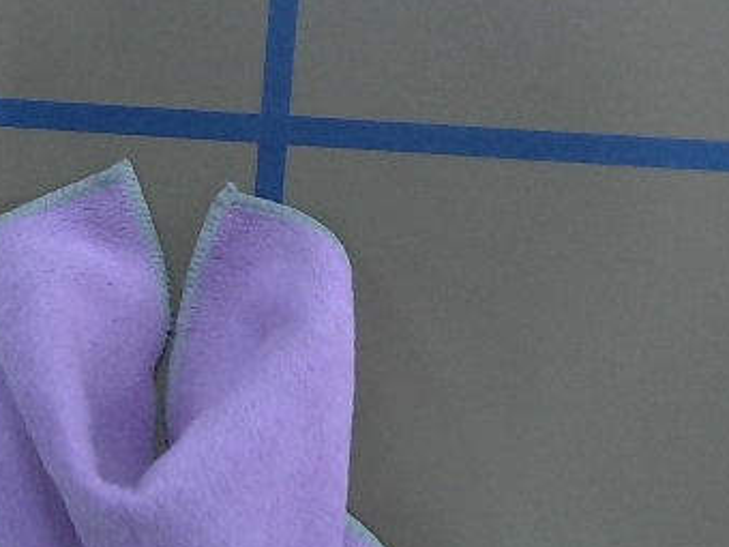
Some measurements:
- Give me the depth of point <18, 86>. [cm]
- 33.8 cm
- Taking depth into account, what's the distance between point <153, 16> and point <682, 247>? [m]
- 0.195 m
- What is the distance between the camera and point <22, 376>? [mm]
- 283 mm
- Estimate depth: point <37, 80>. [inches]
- 13.3 in
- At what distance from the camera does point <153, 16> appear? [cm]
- 33.8 cm
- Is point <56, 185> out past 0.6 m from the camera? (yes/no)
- no
